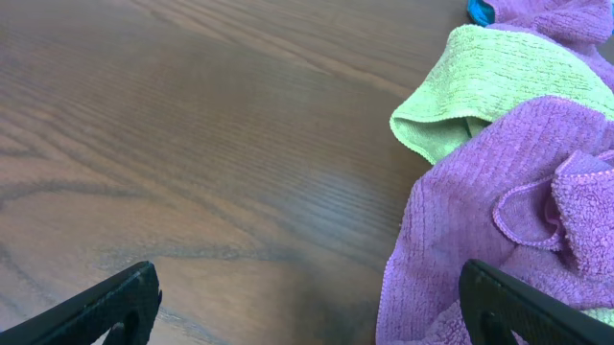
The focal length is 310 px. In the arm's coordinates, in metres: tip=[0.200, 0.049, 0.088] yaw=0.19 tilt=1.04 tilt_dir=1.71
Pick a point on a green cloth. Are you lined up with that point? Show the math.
Green cloth: at (494, 81)
Going straight down, the gripper lands at: (288, 332)
Offset right in the picture ≈ 0.141 m
Offset up in the picture ≈ 0.158 m
Picture right, in the arm's axes = (cos(yaw), sin(yaw)) = (cos(0.19), sin(0.19)) = (0.982, 0.189)
Picture up, in the arm's axes = (-sin(yaw), cos(yaw)) = (-0.189, 0.982)
Move = offset right * picture right + offset up * picture up = 0.141 * (0.982, 0.189) + 0.158 * (-0.189, 0.982) = (0.109, 0.182) m
Goal = tip + move = (0.200, 0.049) + (0.109, 0.182) = (0.309, 0.231) m
Distance to move = sqrt(0.109^2 + 0.182^2) = 0.212 m
Lined up (within 0.02 m)? 0.212 >= 0.02, so no
